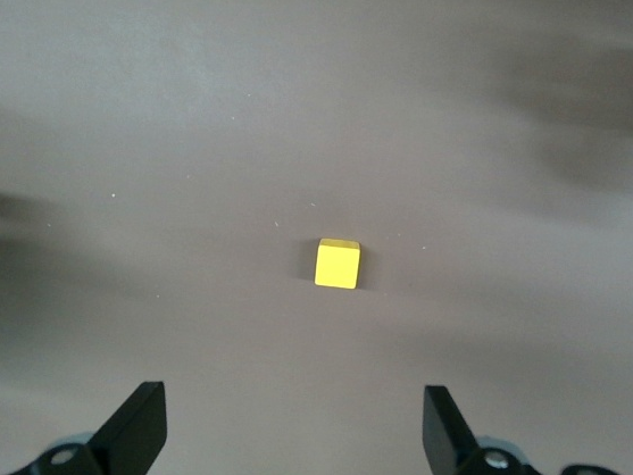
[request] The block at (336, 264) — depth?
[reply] It's roughly 20.7 in from the lens.
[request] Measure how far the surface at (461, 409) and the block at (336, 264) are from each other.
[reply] 11.1 in
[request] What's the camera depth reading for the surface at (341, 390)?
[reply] Estimated at 24.0 in.
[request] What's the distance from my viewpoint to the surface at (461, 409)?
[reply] About 23.7 in.
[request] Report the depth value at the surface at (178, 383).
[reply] Roughly 24.8 in from the viewpoint.
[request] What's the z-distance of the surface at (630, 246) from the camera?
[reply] It's 21.2 in away.
